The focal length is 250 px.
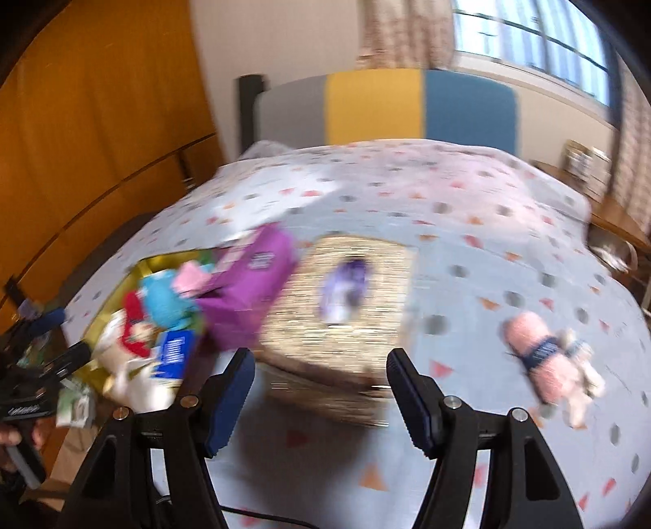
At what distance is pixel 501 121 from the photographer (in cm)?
57.2

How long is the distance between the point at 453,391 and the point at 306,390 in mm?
161

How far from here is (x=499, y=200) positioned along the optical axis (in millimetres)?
404

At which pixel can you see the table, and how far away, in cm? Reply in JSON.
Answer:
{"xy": [447, 204], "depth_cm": 46.9}

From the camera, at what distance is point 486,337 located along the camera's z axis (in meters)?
0.258

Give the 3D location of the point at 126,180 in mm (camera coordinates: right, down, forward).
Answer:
(-948, -512, 876)

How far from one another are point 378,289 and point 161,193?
1.371 meters

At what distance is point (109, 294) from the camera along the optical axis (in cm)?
44.9

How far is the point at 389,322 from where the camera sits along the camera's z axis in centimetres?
18.1

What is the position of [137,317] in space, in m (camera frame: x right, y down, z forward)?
(-0.256, 0.047, 0.282)

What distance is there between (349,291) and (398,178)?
0.545m

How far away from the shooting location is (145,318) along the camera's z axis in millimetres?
289

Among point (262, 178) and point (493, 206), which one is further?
point (262, 178)

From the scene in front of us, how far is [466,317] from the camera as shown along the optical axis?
0.286 m

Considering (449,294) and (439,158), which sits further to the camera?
(439,158)

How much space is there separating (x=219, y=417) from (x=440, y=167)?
0.706m

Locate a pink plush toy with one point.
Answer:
[545, 362]

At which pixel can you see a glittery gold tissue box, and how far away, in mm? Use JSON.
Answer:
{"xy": [346, 309], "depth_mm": 194}

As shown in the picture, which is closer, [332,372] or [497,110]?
[332,372]

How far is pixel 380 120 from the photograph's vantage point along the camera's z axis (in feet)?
2.534
